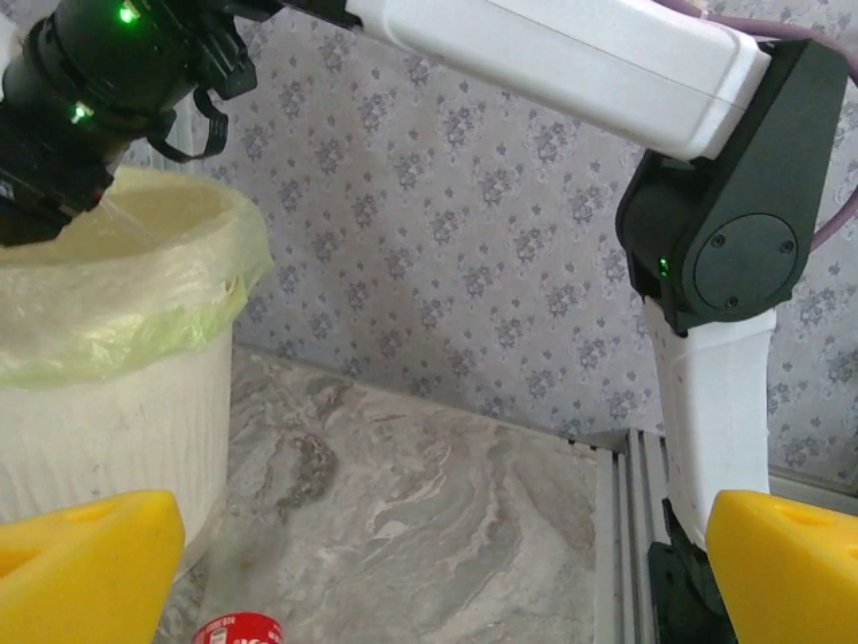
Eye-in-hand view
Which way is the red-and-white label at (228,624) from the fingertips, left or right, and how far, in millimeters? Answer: 142 mm left.
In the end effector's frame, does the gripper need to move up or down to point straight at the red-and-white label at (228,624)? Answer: You'd move down.
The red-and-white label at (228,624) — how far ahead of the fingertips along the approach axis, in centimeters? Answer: Roughly 16 cm ahead of the tips.
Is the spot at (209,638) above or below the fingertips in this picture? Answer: The spot at (209,638) appears below the fingertips in the picture.
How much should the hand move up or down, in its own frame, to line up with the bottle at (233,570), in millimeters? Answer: Go 320 mm down.
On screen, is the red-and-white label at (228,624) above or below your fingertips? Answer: In the photo, the red-and-white label at (228,624) is below the fingertips.
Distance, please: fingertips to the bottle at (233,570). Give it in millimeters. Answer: Around 443 mm to the bottle at (233,570).
